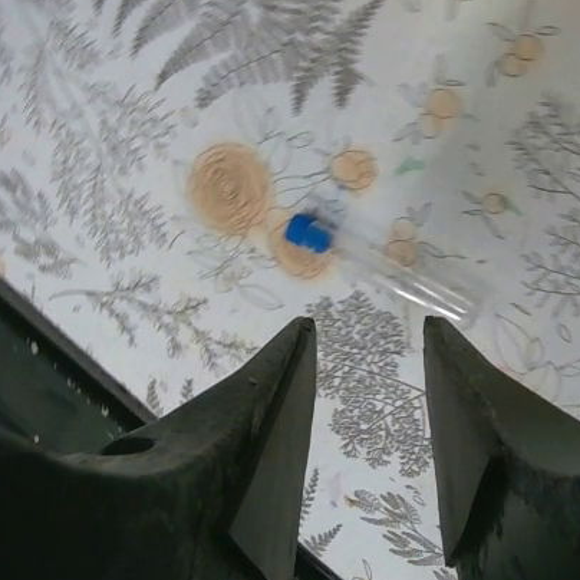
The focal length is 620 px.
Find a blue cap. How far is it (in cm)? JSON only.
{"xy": [309, 234], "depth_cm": 25.0}
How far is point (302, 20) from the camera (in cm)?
24.8
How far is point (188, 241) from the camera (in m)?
0.28
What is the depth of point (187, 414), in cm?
8.7
